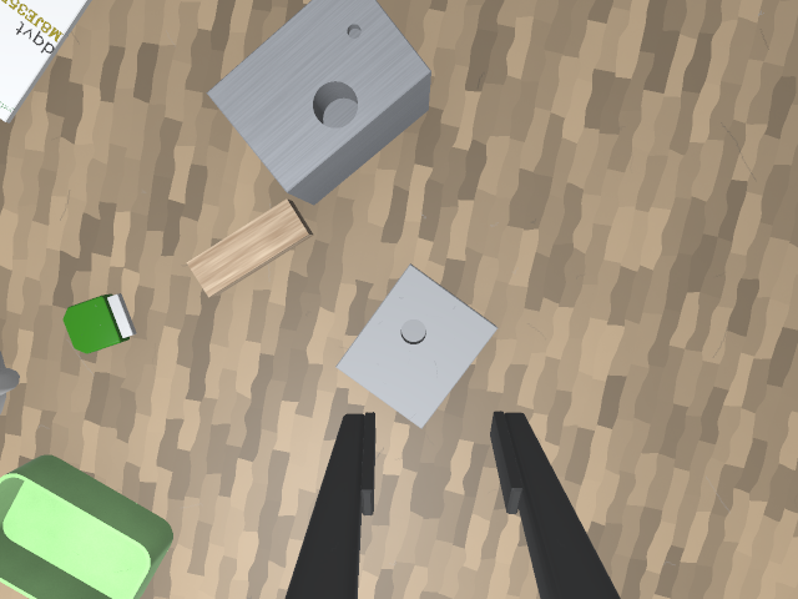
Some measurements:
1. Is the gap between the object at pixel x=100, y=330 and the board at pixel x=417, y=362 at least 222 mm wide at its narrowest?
No
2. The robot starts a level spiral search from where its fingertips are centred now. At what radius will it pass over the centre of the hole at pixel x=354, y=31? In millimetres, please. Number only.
131
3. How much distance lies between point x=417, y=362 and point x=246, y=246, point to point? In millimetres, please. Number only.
105
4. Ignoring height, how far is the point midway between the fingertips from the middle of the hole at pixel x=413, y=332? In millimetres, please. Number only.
6
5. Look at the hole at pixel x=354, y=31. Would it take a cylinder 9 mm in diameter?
No
